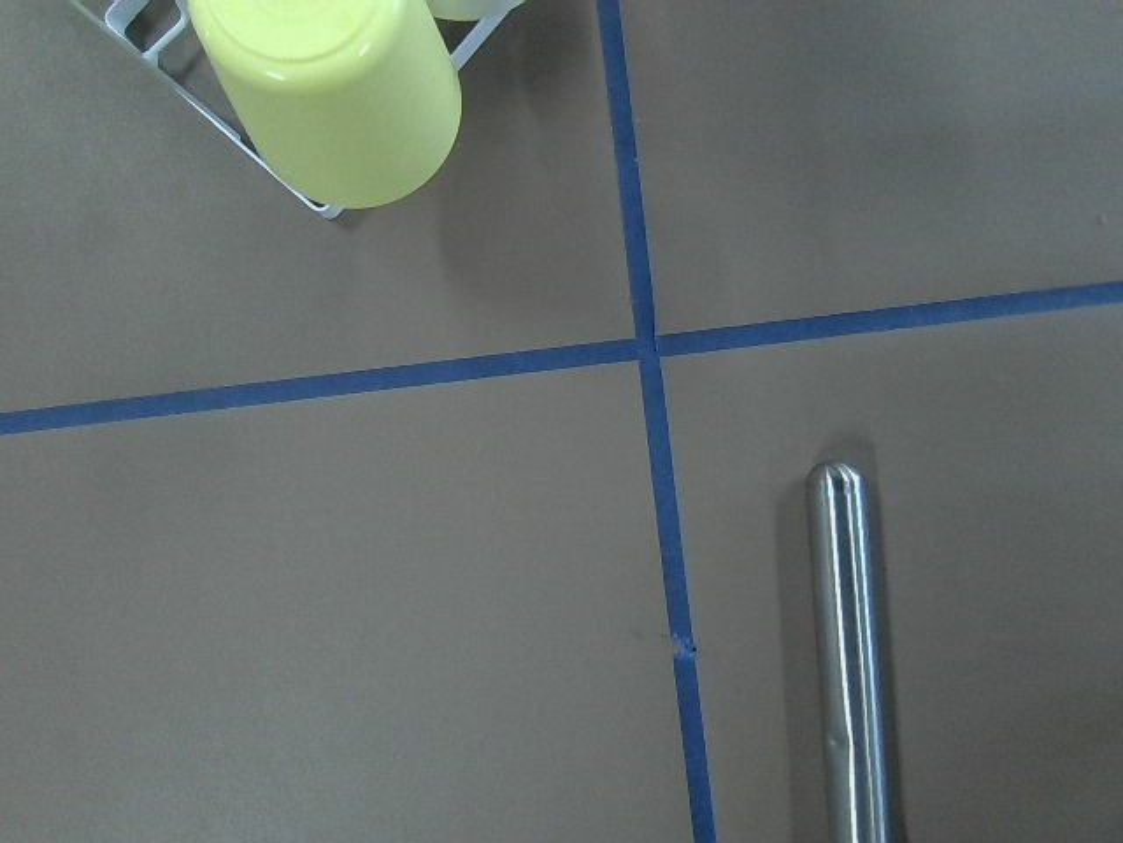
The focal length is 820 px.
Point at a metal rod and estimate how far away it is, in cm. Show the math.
Pixel: (848, 668)
Edge pixels: (820, 655), (878, 652)
Span in the image = √((878 - 820)² + (655 - 652)²) = 58 px
Physical span ≈ 2.4 cm
Depth = focal length · physical span / span in the image = 820 · 2.4 / 58 = 33.9 cm
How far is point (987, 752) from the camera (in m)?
0.36
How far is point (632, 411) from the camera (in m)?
0.36
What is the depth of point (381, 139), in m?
0.25
